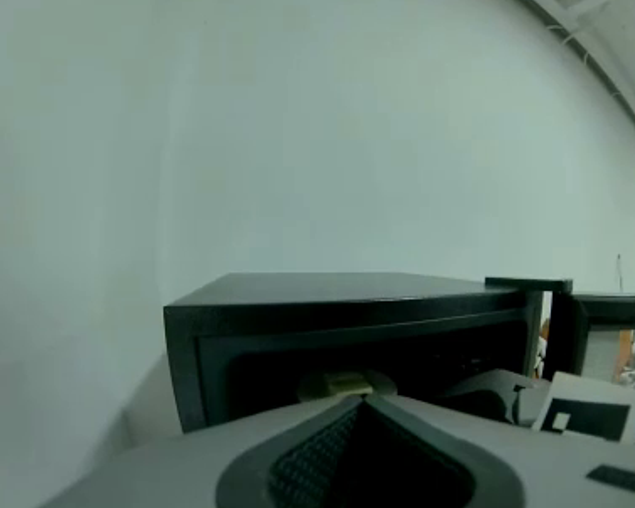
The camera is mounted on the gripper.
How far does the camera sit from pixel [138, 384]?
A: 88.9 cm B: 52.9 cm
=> B
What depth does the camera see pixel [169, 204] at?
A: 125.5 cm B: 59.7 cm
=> B
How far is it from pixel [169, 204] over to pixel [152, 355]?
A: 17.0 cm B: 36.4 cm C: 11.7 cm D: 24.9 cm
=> B
